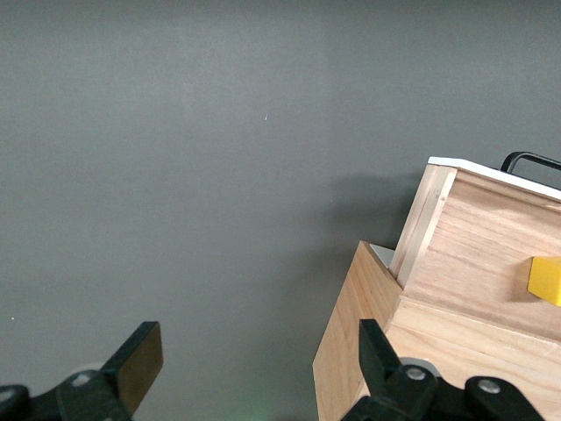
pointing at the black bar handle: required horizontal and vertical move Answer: Right: 278 mm and up: 108 mm.
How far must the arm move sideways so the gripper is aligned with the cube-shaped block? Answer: Right: 341 mm.
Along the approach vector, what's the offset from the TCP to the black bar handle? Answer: 236 mm.
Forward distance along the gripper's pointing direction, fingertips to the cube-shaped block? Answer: 259 mm.
